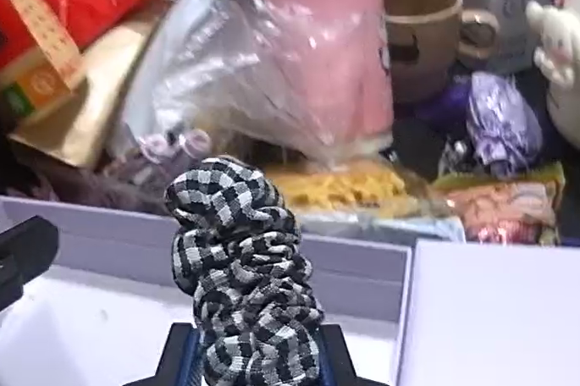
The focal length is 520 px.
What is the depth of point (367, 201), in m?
0.238
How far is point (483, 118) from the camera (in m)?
0.292
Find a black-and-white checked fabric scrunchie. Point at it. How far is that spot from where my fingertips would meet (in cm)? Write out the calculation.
Where the fingertips would meet: at (259, 344), depth ≈ 12.9 cm
Black-and-white checked fabric scrunchie: at (245, 274), depth ≈ 11.5 cm
Ahead = object depth − fingertip depth = 11.5 − 12.9 = -1.4 cm
Right of the fingertips ≈ -0.3 cm
Down from the fingertips ≈ -2.0 cm
Total distance = √(ahead² + right² + down²) = √((-1.4)² + (-0.3)² + (-2.0)²) = 2.5 cm
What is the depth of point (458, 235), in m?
0.208
